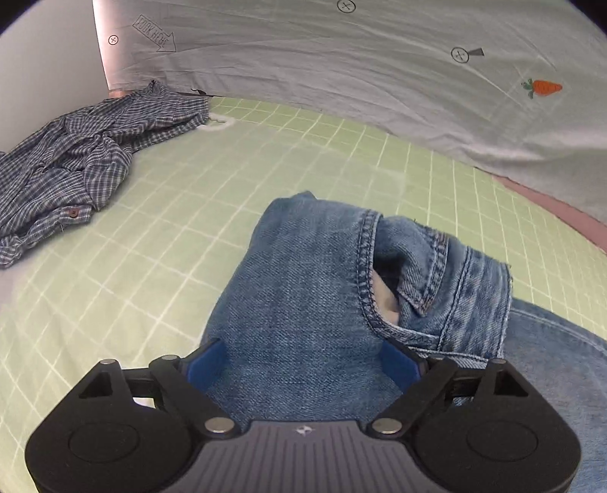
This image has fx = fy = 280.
Input: Is the spot at pixel column 425, row 115 more than 88 centimetres from where the picture was taken? Format: JSON
Output: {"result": false}
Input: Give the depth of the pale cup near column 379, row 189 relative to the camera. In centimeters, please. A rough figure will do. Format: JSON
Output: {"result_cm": null}
Input: Find the green grid mat and give the pixel. Format: JSON
Output: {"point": [227, 159]}
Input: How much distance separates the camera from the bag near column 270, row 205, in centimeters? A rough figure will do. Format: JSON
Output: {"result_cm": null}
